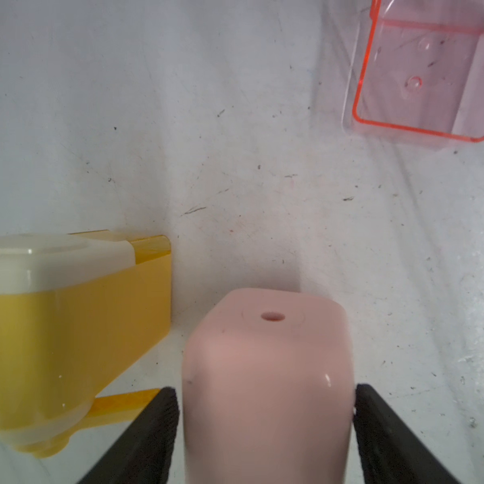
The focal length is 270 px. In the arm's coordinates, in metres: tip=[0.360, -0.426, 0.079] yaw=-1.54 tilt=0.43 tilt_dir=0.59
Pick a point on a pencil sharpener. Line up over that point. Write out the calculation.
Pencil sharpener: at (267, 377)
Where the gripper would land: (249, 395)
Gap right in the image ≈ 0.010 m
Gap up in the image ≈ 0.020 m
Image right, in the arm's axes = (cos(yaw), sin(yaw)) = (cos(-1.54), sin(-1.54)) = (0.031, -1.000)
Image up, in the arm's axes = (-sin(yaw), cos(yaw)) = (1.000, 0.031)
Move = gap right × image right + gap up × image up = 0.010 × (0.031, -1.000) + 0.020 × (1.000, 0.031) = (0.020, -0.009) m
Goal = tip + move = (0.360, -0.426) + (0.020, -0.009) = (0.380, -0.435) m
Distance to move = √(0.020² + (-0.009)²) = 0.022 m
Already lined up (within 0.02 m)? 0.022 ≥ 0.02, so no
